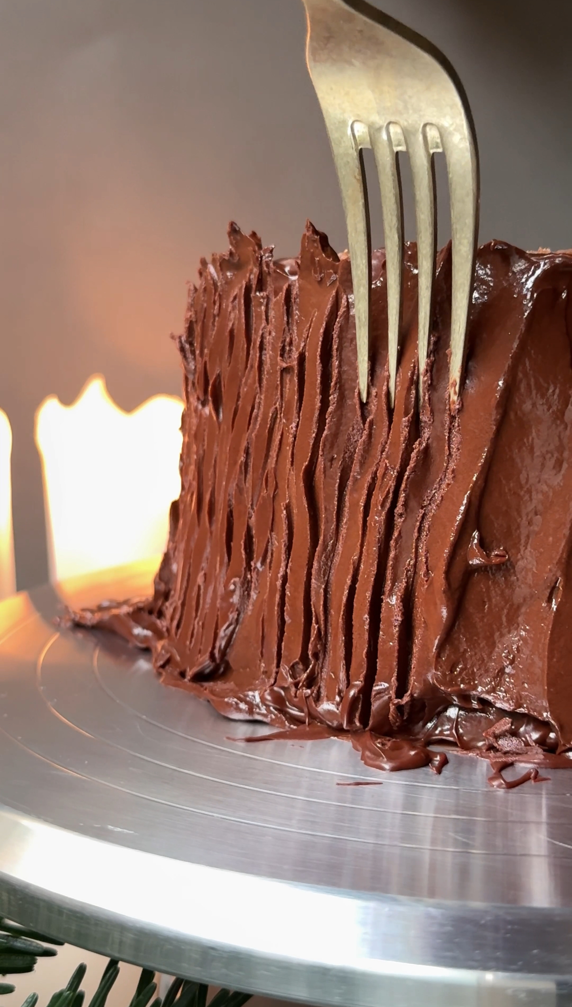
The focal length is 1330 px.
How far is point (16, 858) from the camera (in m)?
0.229
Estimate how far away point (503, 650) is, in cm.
25.9
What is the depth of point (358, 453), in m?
0.267
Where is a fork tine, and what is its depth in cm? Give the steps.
Pixel: (392, 234)
Opposite edges: (390, 123), (392, 407)
Size in the image = sqrt((392 - 390)^2 + (407 - 123)^2) = 284 px
True size ≈ 5.4 cm
Distance from the camera = focal length * true size / size in the image = 1330 * 5.4 / 284 = 25.3 cm
